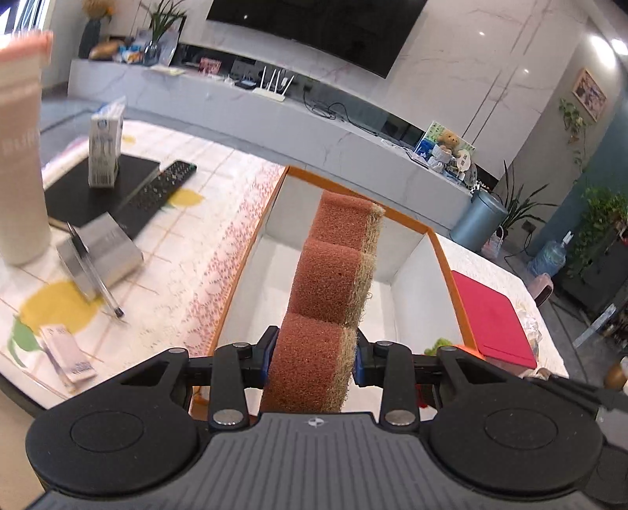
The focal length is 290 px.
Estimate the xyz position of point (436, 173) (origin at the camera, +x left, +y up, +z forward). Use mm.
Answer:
(-773, 575, 1715)

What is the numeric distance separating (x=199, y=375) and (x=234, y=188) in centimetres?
42.2

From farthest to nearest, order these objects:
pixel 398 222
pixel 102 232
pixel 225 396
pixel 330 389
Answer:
pixel 398 222 → pixel 102 232 → pixel 330 389 → pixel 225 396

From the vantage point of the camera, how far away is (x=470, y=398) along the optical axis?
0.208 ft

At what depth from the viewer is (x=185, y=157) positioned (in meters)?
0.476

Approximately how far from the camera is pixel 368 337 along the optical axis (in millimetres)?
339

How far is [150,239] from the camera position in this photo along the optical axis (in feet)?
1.032

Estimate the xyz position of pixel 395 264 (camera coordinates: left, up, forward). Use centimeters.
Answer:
(-11.4, -0.2, 41.3)

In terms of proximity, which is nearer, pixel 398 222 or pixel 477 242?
pixel 398 222

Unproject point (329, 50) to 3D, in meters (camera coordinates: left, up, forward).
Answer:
(-0.083, 1.241, 1.386)

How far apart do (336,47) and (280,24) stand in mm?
364

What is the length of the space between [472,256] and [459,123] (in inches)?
57.81

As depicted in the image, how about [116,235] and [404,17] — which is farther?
[404,17]

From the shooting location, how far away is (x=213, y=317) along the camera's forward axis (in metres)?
0.283

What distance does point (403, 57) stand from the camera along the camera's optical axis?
4.714 ft

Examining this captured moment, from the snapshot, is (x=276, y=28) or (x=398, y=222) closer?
(x=398, y=222)

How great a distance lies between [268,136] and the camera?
162.5cm

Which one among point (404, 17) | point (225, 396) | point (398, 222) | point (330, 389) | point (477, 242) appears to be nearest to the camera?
point (225, 396)

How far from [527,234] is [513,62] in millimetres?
1515

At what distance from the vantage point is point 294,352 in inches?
4.15

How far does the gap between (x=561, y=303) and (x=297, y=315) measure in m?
3.147

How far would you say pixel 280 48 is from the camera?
4.778 feet

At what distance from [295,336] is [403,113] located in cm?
195.9
